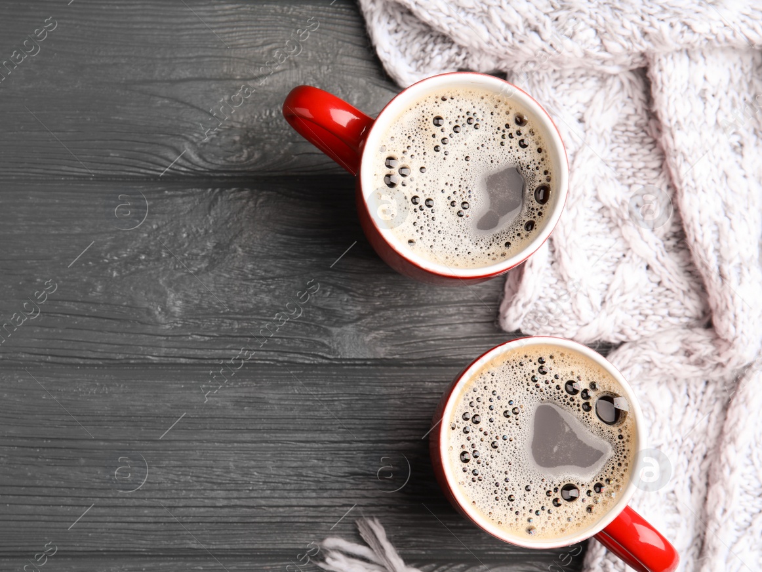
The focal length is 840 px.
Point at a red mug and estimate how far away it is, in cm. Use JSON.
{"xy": [356, 159], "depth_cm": 34.0}
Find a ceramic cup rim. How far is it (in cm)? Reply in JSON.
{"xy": [426, 92], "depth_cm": 34.3}
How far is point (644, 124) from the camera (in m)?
0.388
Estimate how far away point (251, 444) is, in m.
0.387
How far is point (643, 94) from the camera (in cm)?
38.8
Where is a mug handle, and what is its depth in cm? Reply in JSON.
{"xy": [639, 545], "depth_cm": 33.1}
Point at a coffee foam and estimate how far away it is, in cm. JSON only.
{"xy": [510, 438], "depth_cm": 34.9}
